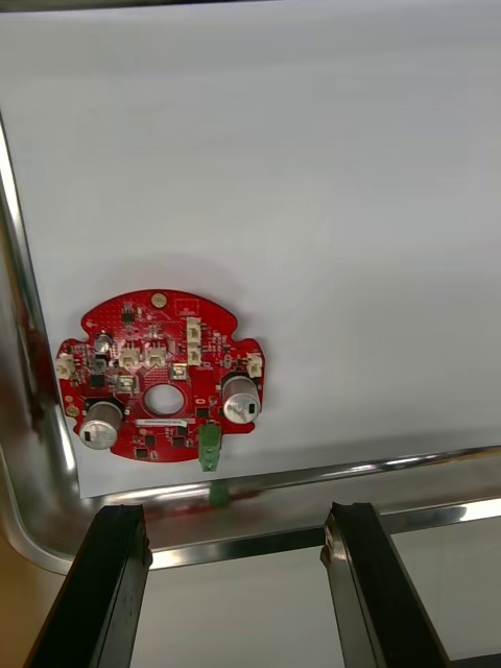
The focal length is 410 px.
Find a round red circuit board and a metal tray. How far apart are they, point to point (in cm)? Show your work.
Round red circuit board: pixel (158, 376), depth ≈ 18.2 cm
Metal tray: pixel (313, 534), depth ≈ 18.8 cm
Gap in the image plane ≈ 10.2 cm
Depth gap = 18.8 − 18.2 = 0.6 cm
Total distance = √(gap in the image plane² + depth gap²) = √(10.2² + 0.6²) = 10.2 cm
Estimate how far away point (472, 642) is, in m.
0.255
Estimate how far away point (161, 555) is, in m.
0.181
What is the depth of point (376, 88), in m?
0.173
